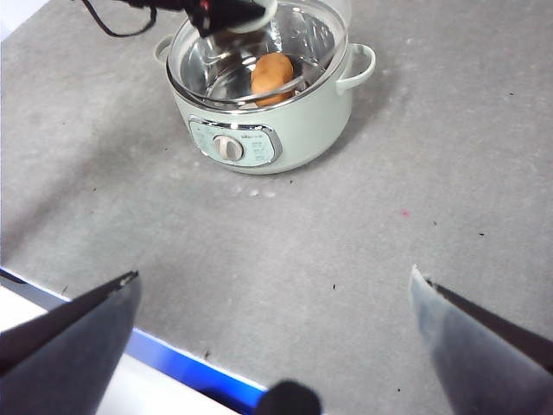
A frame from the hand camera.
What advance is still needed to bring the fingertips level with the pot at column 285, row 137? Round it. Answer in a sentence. The remaining forward travel before the fingers are even with the pot at column 285, row 137 is 36 cm.
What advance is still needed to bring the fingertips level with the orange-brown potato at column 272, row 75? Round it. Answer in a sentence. The remaining forward travel before the fingers are even with the orange-brown potato at column 272, row 75 is 43 cm.
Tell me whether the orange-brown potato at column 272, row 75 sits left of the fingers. Yes
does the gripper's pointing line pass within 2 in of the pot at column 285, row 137 Yes
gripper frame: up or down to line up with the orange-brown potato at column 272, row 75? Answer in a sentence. In the tool frame, pointing straight at the orange-brown potato at column 272, row 75 requires the gripper to move up.
